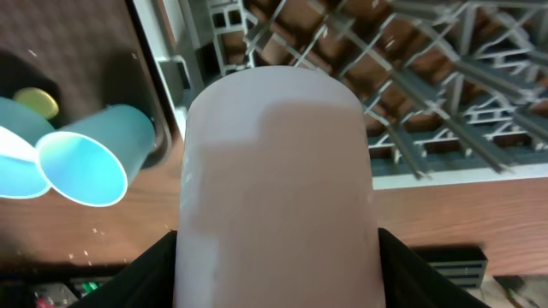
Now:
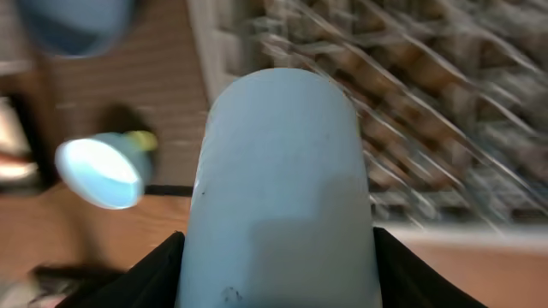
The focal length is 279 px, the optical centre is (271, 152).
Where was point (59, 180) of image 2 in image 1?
out of view
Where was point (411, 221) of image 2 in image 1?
[398, 164]
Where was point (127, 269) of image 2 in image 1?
[72, 262]
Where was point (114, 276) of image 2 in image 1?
[57, 272]
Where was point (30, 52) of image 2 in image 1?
out of view
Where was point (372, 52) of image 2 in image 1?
out of view
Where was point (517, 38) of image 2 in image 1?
out of view
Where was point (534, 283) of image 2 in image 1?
[502, 205]
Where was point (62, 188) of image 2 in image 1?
out of view
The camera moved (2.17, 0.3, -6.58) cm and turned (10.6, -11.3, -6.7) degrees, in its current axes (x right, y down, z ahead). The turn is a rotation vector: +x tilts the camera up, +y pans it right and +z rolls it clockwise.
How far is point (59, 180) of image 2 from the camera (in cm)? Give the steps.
Same point in image 1: out of view, so can't triangulate
Depth: about 50.3 cm
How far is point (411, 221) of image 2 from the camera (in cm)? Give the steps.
Same point in image 1: (398, 164)
Lens distortion: small
Corrected for the turn = (398, 164) rotated by (-10.6, 11.3, 6.7) degrees = (472, 243)
Parallax in x = 472 - 411 = 61 px
Pixels from centre = 472 - 271 = 201 px
Depth = (focal length * move right - pixels from centre * move ahead) / parallax = (279 * 2.17 - 201 * (-6.58)) / 61 = (605.43 - (-1322.58)) / 61 = 1928.01 / 61 = 31.6 cm
